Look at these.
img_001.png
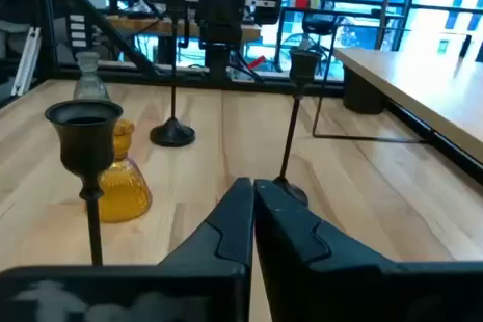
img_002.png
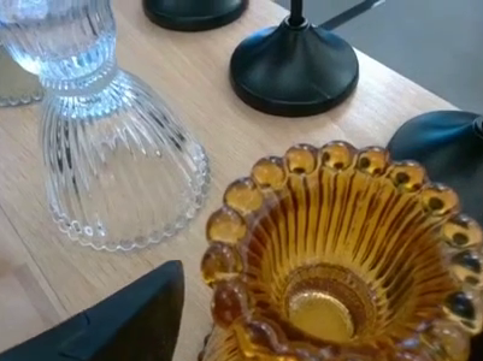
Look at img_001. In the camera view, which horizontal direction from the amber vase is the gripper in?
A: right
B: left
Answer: A
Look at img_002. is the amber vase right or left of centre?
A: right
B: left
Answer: A
